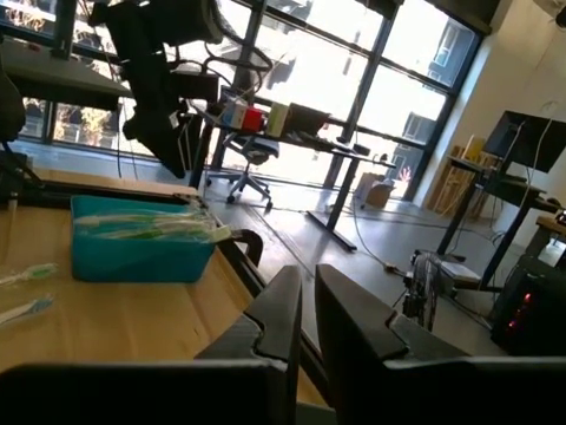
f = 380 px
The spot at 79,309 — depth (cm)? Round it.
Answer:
42 centimetres
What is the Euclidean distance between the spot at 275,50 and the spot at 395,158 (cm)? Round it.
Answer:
208 centimetres
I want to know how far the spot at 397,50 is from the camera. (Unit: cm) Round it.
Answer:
426 centimetres
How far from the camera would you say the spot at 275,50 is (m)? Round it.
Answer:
3.74 metres
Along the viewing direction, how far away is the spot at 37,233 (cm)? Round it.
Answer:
53 centimetres
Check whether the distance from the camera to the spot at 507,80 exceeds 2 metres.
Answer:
Yep
